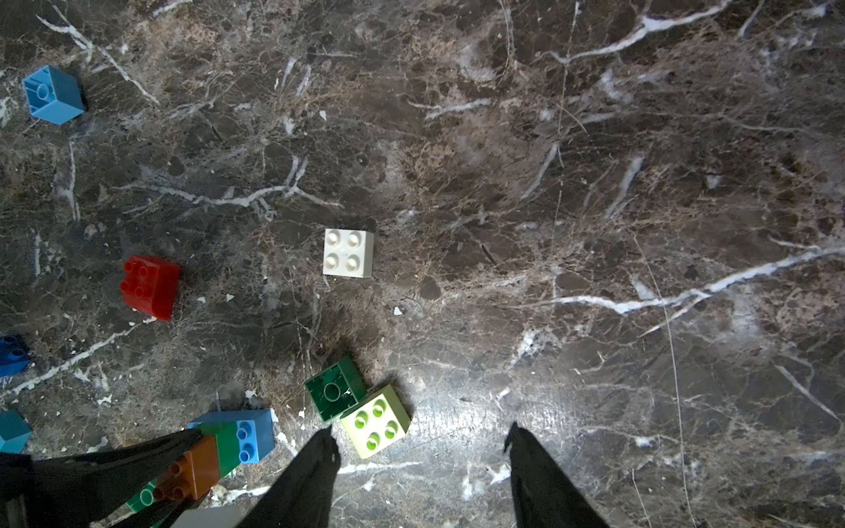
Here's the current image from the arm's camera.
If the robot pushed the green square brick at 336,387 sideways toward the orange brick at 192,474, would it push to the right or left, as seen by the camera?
left
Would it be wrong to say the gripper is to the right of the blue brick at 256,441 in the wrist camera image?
no
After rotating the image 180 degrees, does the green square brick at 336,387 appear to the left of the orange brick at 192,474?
yes
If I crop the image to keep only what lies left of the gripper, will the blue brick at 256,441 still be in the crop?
yes
